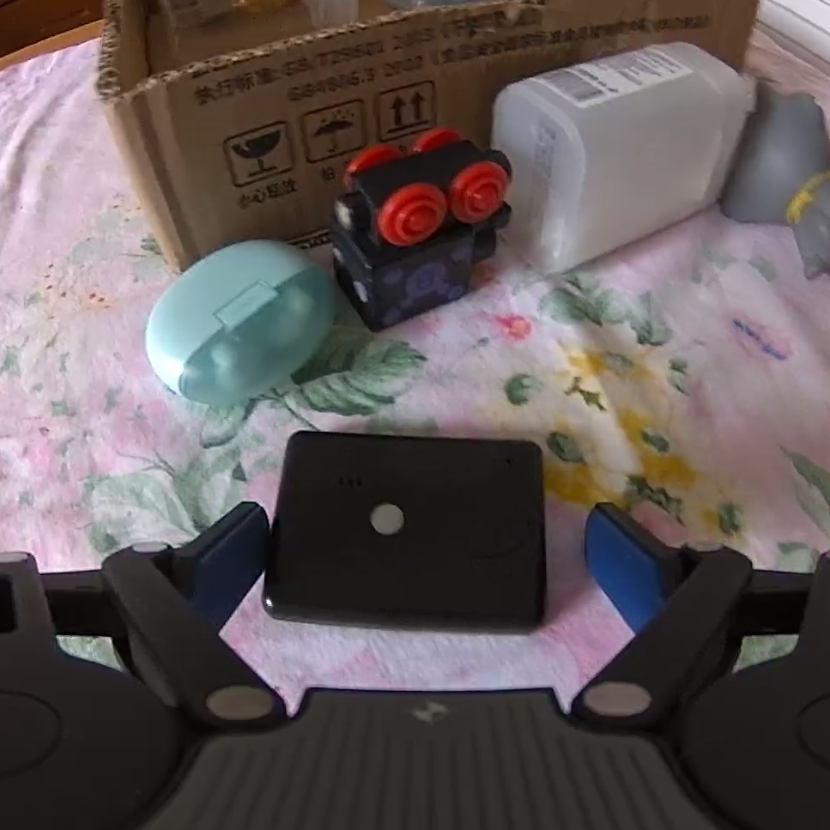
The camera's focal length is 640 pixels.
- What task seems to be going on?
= picking up the flat black object
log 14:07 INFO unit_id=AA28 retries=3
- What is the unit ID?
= AA28
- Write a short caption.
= A gripper reaches toward a flat black object on a flowery cloth, with a cardboard box and small items behind it.
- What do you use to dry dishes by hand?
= a dish towel
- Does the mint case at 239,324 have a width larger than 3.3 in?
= no
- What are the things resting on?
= a floral cloth
